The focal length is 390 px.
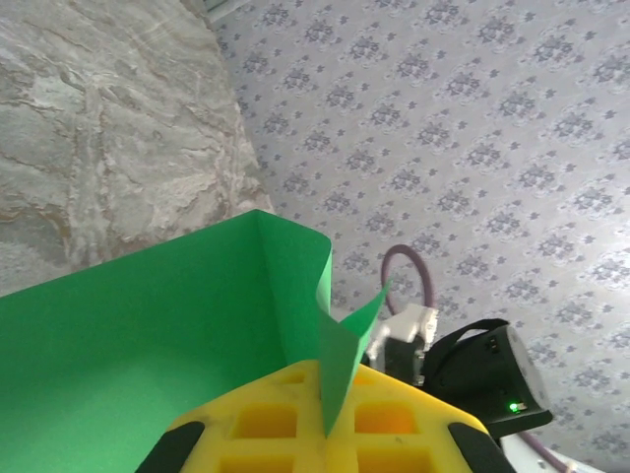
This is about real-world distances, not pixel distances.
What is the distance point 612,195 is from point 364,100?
40.4 centimetres

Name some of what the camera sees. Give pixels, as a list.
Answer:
- paper (148,335)

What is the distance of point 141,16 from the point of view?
0.489m

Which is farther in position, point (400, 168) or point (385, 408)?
point (400, 168)

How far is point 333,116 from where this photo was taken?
68.3 cm

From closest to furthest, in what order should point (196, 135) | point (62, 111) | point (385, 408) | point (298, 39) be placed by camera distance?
point (385, 408), point (62, 111), point (196, 135), point (298, 39)

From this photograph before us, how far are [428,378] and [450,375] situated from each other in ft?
0.052

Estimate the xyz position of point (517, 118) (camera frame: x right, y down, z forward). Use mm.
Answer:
(295, -177, 573)

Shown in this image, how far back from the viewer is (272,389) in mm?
74

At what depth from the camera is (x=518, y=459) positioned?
309mm

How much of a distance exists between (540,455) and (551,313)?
34.6cm

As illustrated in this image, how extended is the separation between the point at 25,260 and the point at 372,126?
532 millimetres

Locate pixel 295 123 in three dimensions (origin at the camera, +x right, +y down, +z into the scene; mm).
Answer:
(-44, -207, 707)

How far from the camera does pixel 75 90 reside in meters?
0.367

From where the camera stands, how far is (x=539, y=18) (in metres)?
0.538

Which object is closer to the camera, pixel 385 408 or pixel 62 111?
pixel 385 408

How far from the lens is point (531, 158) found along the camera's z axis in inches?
22.77

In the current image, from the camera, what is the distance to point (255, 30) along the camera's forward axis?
2.291ft
